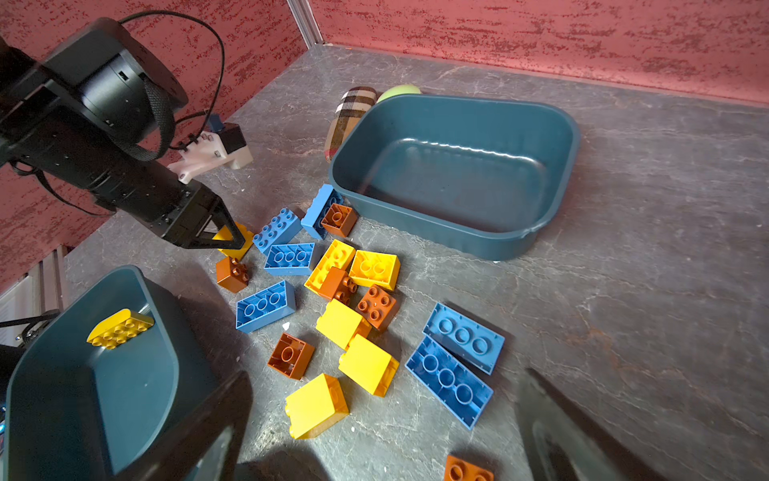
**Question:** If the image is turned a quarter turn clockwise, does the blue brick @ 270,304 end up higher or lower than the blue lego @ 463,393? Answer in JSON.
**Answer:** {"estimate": "higher"}

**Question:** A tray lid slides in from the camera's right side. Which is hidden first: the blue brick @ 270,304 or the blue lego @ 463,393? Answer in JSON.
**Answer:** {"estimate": "the blue lego"}

